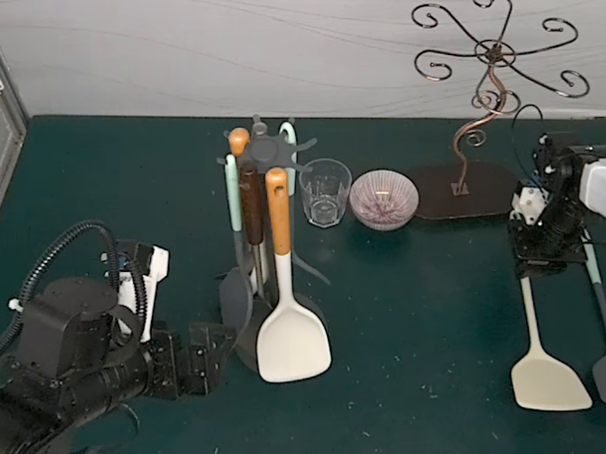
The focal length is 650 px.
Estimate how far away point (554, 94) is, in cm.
82.7
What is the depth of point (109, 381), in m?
0.560
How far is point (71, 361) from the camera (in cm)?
50.9
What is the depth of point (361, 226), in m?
1.054
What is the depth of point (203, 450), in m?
0.848
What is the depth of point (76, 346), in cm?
49.7
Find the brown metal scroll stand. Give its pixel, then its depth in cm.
(460, 189), 111.1 cm
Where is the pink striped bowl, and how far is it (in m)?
(384, 199), 1.101 m
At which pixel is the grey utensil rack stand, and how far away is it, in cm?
(268, 152), 64.8 cm
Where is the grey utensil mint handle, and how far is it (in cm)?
(235, 282), 88.5 cm
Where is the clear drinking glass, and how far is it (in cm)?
(323, 181), 108.5 cm
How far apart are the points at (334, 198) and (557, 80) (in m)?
0.410
